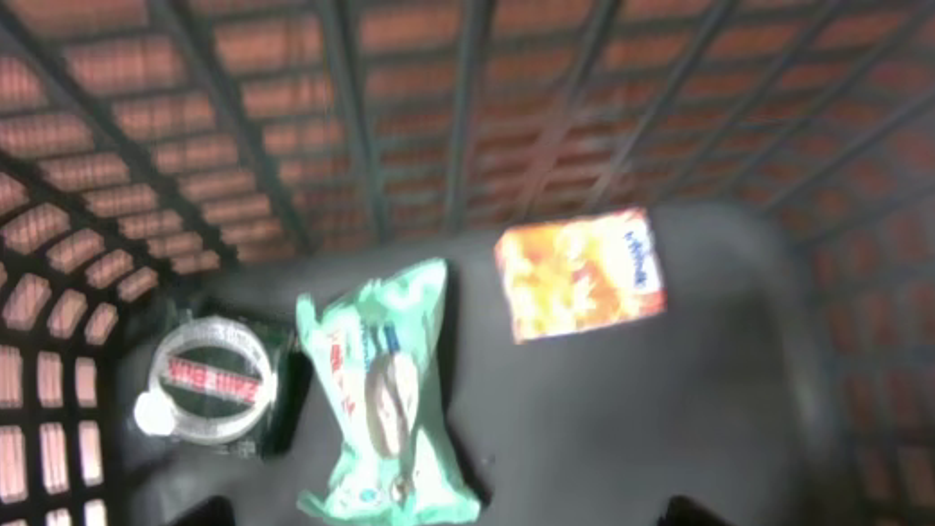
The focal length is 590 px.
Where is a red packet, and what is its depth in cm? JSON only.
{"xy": [578, 270], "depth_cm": 28.2}
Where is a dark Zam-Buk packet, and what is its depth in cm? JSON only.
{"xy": [219, 401], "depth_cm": 26.9}
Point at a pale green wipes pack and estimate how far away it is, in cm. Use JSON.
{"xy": [399, 490], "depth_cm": 25.9}
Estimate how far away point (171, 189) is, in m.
0.21
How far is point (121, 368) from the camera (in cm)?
28.4
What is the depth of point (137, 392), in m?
0.28
